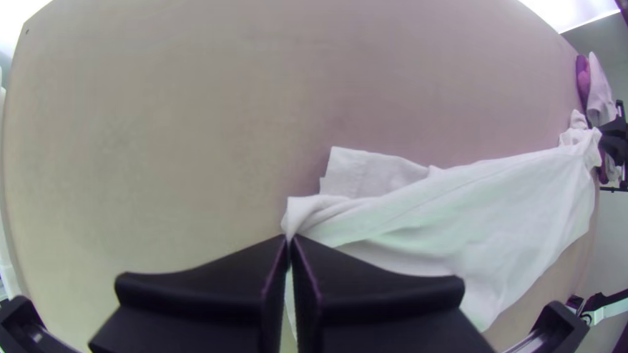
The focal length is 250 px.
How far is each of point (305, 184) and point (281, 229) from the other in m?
0.031

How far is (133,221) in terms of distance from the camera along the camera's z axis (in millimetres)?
124

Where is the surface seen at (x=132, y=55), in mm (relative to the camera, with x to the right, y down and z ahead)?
(-121, -84, 119)

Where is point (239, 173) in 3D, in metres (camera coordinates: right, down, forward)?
(-0.043, -0.002, 0.138)

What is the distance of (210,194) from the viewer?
0.442 feet

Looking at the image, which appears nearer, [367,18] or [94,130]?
[94,130]

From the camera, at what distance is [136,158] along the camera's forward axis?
4.87 inches

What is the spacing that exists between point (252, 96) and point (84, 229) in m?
0.153

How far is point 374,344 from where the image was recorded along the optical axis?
0.035m

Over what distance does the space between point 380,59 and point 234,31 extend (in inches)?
3.97

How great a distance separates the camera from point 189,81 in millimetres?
130

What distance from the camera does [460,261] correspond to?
173 mm

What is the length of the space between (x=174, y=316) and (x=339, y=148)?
127 mm

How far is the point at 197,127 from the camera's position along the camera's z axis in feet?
0.432

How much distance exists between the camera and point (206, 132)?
0.436 ft

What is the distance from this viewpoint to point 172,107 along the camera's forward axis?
0.419 feet

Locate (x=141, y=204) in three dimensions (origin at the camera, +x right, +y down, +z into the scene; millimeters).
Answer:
(-106, 17, 125)

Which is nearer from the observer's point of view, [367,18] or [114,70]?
[114,70]

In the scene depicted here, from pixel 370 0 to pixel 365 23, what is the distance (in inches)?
1.05

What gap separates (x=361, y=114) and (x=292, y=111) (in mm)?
44
